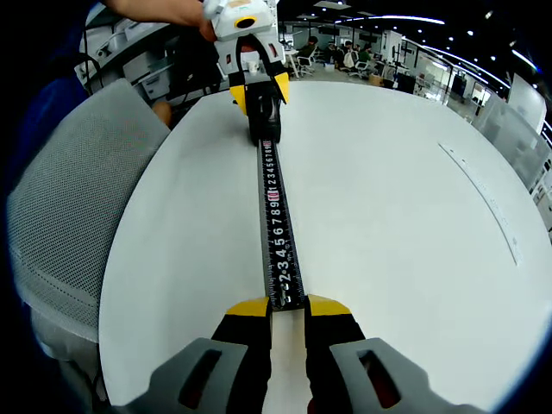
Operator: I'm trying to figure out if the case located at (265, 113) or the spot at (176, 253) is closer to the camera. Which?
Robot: the spot at (176, 253)
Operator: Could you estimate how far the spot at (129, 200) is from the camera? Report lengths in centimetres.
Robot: 20.5 centimetres
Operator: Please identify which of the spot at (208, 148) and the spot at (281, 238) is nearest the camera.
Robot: the spot at (281, 238)
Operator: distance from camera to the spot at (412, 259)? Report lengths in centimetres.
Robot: 13.6 centimetres
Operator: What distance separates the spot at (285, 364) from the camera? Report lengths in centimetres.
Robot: 9.4 centimetres
